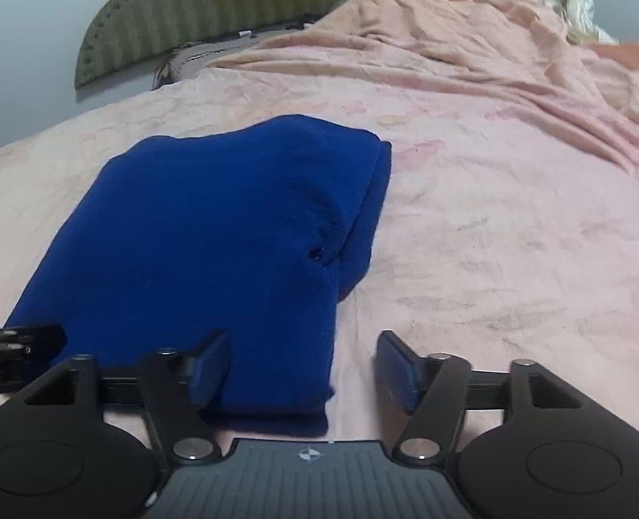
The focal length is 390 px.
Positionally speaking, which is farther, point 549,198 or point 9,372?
point 549,198

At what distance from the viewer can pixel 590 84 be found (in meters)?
0.344

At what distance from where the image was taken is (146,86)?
130.1 cm

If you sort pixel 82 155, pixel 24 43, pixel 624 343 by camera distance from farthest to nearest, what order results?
pixel 24 43 > pixel 82 155 > pixel 624 343

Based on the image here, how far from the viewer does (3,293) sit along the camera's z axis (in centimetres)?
24.5

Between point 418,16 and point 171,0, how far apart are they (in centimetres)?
106.4

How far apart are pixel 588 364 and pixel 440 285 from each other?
0.090 metres

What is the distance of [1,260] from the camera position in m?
0.282

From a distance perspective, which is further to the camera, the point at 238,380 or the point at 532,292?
the point at 532,292

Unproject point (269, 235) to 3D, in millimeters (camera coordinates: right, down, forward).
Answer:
(-26, -12, 197)

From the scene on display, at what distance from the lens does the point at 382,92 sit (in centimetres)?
41.5

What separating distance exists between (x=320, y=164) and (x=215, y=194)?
69mm

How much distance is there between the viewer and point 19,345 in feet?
0.435

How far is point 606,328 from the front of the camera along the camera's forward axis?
158 millimetres

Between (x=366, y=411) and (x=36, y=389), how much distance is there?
12.6 centimetres

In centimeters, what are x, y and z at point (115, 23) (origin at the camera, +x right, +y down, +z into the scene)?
(-75.2, -86.8, 108.0)

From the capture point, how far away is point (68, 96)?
1174 mm

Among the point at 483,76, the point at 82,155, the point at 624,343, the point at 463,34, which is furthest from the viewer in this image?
the point at 463,34

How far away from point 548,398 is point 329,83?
46.7 cm

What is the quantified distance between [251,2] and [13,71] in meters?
0.991

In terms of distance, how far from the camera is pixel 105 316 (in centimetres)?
17.7

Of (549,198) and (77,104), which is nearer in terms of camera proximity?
(549,198)

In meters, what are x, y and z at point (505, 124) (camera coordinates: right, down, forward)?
(0.177, -0.126, 0.318)
